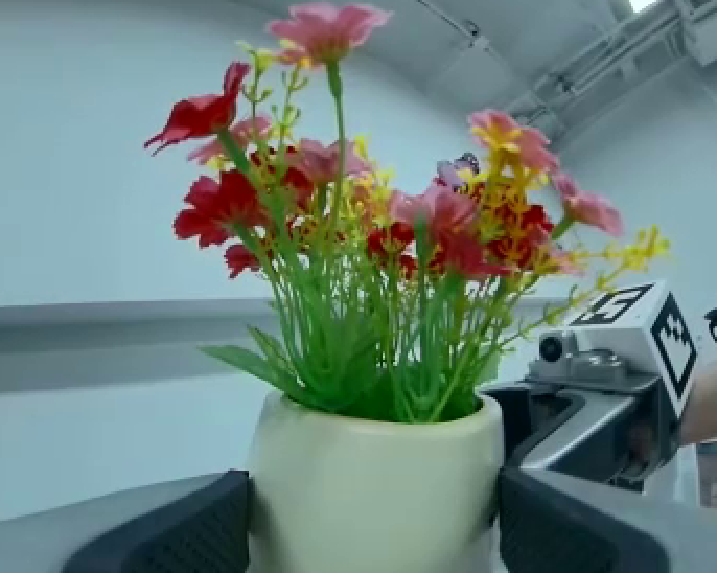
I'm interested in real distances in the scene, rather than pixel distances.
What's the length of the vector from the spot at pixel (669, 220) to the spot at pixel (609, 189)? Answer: ~62 centimeters.
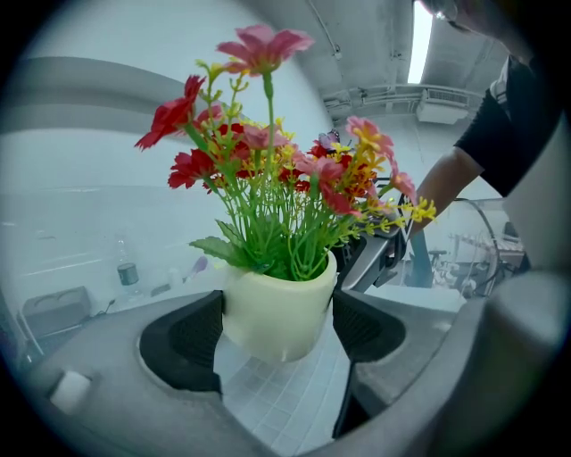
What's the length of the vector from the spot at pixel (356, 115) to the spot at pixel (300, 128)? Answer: ~232 centimeters.
